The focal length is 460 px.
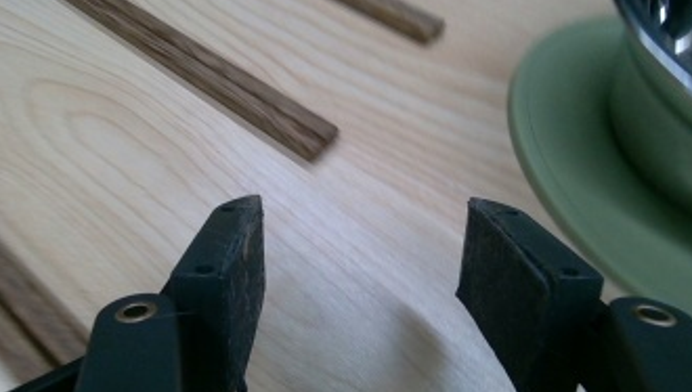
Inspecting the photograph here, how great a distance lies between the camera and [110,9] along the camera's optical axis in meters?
0.172

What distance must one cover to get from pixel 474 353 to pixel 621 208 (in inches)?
2.74

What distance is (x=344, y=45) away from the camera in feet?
0.593

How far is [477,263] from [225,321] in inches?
2.09

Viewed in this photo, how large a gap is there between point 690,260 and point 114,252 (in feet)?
0.536

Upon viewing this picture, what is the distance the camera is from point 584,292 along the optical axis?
0.233 feet

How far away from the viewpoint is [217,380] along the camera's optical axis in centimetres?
7.2

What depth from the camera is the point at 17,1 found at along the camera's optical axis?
0.172 m

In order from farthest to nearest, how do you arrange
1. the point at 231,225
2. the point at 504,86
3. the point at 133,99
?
the point at 504,86 > the point at 133,99 > the point at 231,225

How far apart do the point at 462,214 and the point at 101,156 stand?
0.111m

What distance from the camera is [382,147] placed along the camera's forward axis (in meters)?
0.152

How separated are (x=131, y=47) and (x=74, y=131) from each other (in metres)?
0.043

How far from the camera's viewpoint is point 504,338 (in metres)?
0.084

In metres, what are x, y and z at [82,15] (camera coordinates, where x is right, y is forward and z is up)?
(-0.100, 0.171, 0.069)

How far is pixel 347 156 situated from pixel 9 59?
122 millimetres

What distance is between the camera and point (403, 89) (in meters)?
0.170

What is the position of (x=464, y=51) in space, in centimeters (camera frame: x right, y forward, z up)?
(4.7, 18.8, 5.8)

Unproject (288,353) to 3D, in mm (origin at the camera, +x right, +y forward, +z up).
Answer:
(-14, 109, -38)

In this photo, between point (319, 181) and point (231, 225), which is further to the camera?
point (319, 181)

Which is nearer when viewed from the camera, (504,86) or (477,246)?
(477,246)

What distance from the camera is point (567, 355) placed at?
74 mm

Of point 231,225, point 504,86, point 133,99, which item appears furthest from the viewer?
point 504,86

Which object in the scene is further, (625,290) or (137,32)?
(137,32)
